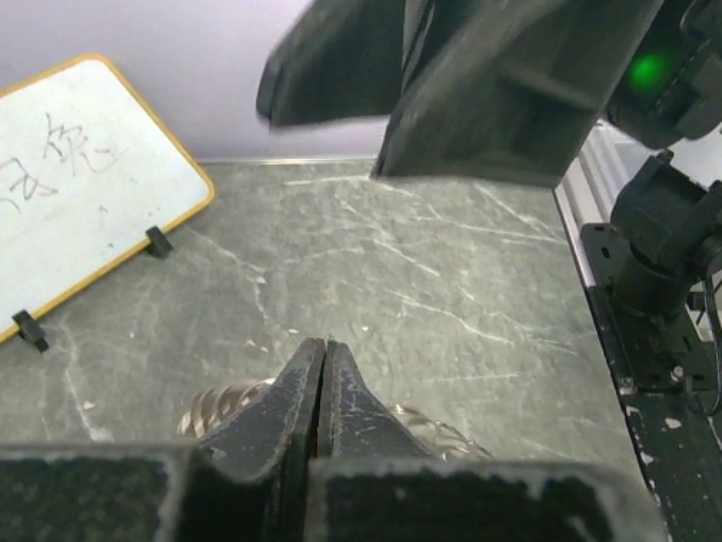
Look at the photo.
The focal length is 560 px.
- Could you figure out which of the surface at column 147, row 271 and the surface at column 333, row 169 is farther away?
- For the surface at column 147, row 271 versus the surface at column 333, row 169, the deeper object is the surface at column 333, row 169.
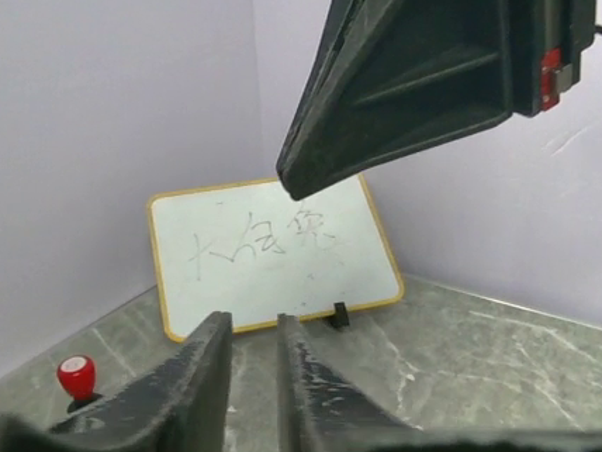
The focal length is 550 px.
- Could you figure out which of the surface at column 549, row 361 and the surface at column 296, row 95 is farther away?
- For the surface at column 549, row 361 versus the surface at column 296, row 95, the deeper object is the surface at column 296, row 95.
